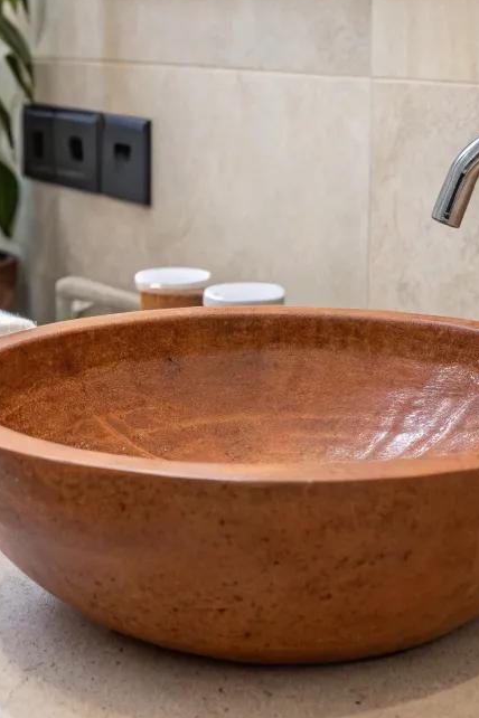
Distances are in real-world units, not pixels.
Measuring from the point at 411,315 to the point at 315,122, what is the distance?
408 mm

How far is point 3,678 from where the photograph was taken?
769 mm

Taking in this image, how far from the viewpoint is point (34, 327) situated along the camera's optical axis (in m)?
1.09

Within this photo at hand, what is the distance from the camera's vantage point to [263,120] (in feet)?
4.75

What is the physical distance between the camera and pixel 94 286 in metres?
1.63

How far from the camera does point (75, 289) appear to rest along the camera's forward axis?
1.66 metres

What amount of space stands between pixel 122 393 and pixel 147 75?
27.0 inches

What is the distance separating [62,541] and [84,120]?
106 cm

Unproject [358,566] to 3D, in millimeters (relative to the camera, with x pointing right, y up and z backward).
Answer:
(54, -94, -692)

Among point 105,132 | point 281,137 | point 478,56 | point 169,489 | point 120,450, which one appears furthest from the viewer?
point 105,132

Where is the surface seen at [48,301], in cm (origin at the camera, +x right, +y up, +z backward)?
(-24, 7, -186)

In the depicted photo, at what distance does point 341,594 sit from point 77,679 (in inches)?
6.1

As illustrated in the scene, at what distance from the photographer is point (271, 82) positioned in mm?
1428

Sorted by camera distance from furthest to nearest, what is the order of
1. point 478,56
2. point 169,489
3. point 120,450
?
1. point 478,56
2. point 120,450
3. point 169,489

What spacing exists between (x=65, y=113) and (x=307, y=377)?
0.82 meters

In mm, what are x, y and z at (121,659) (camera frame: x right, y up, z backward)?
(-61, -155, -791)

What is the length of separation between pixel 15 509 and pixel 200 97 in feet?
2.85

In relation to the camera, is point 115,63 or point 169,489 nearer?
point 169,489

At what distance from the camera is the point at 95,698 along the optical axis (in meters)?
0.75

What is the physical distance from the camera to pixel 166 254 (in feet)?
5.33

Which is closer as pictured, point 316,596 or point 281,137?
point 316,596

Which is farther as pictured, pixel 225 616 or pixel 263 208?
pixel 263 208

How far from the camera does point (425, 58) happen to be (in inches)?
48.4
